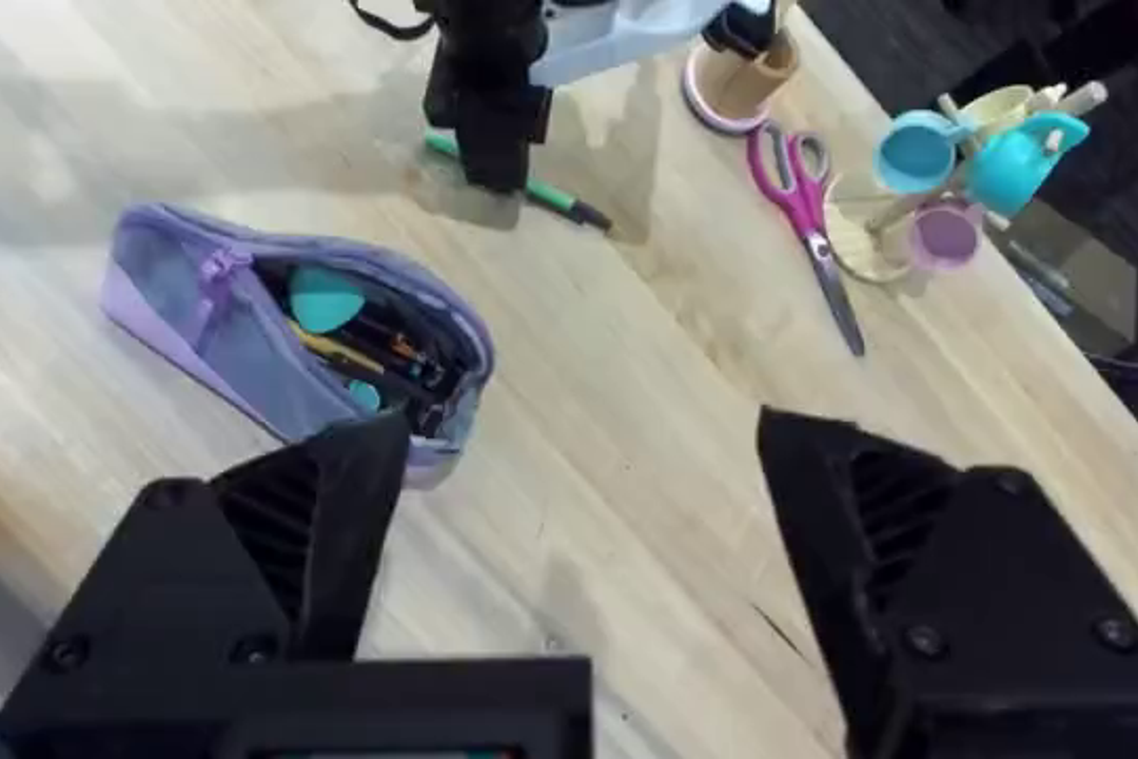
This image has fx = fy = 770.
How long is the bag @ (x=201, y=275) physically?
Options: 0.096 m | 0.210 m
0.210 m
is the bag @ (x=201, y=275) over 0.05 m wide
Options: No | Yes
Yes
Need depth of the bag @ (x=201, y=275) from the camera.
Options: 0.744 m | 0.384 m | 0.199 m
0.384 m
How much distance separates the camera from the green pen @ (x=542, y=192)?
Options: 0.545 m | 1.157 m
0.545 m
